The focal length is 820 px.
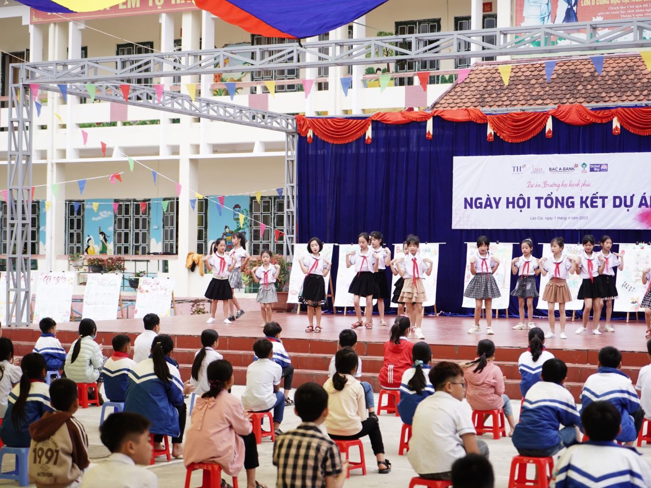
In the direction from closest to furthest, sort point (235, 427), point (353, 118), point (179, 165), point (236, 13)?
point (235, 427) < point (236, 13) < point (353, 118) < point (179, 165)

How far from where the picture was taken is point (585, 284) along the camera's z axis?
1025cm

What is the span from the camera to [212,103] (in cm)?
1256

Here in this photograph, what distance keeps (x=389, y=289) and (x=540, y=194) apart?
2.83 metres

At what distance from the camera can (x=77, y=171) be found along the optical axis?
20.8 meters

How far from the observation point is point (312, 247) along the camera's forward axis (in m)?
10.6

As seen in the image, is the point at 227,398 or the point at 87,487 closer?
the point at 87,487

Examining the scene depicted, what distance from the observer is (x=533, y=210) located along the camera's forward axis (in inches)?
497

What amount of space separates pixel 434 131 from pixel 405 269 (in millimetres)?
3847

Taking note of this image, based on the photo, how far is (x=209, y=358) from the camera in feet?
19.4

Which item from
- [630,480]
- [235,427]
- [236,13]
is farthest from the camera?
[236,13]

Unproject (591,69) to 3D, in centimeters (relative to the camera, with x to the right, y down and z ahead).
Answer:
(431, -284, 1323)

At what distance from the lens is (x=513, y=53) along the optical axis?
8.76 m

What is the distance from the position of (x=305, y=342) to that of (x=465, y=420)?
5.85 meters

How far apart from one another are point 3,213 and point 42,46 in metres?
4.56

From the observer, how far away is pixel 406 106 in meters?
16.7

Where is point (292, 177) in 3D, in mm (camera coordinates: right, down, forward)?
(-594, -1177, 14564)

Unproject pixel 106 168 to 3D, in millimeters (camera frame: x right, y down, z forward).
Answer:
(-5420, -1873, 20292)

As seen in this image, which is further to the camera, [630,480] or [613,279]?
[613,279]

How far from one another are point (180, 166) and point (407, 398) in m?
13.9

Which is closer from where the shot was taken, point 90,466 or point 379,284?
point 90,466

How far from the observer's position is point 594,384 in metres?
4.74

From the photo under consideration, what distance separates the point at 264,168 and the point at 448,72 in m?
6.52
